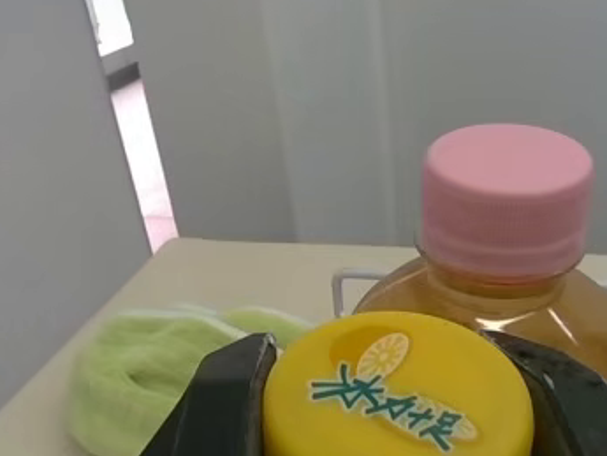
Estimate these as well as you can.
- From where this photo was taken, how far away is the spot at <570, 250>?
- 9.7 cm
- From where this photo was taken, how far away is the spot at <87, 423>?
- 47.9 cm
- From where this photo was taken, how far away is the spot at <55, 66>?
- 74.1 cm
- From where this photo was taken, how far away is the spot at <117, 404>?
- 47.1 cm
